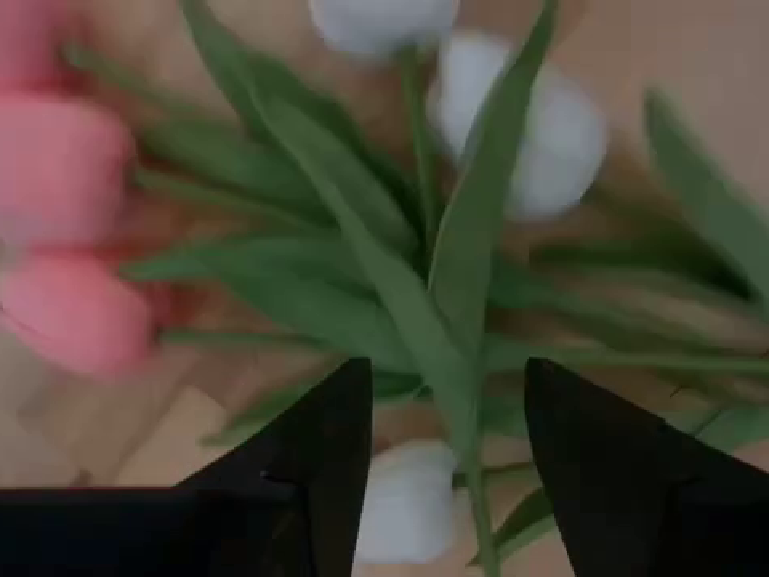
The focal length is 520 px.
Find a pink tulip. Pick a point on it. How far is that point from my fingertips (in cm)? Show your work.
Where the fingertips would meet: at (451, 383), depth ~ 11.0 cm
Pink tulip: at (39, 151), depth ~ 12.4 cm
Ahead = object depth - fingertip depth = 12.4 - 11.0 = 1.4 cm
Right of the fingertips ~ -9.8 cm
Down from the fingertips ~ -5.3 cm
Straight-line distance = sqrt(ahead**2 + right**2 + down**2) = sqrt(1.4**2 + (-9.8)**2 + (-5.3)**2) = 11.2 cm
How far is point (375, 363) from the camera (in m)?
0.148
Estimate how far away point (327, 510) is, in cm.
6.9
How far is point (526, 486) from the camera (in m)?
0.155
